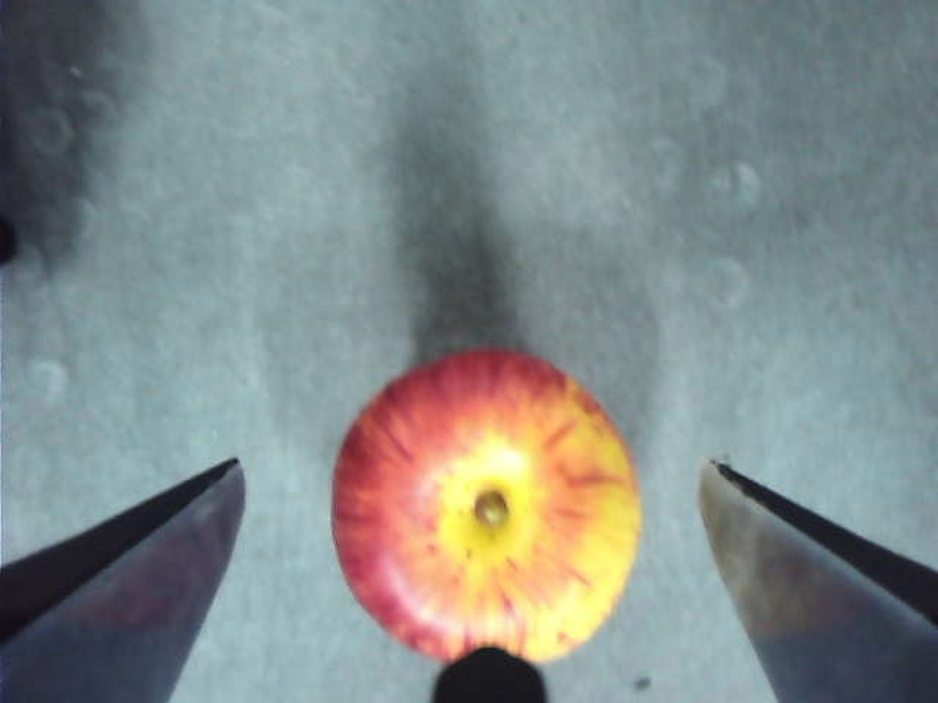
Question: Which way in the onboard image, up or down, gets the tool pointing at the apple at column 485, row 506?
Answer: For pointing at the apple at column 485, row 506, the required shift in the wrist image is down.

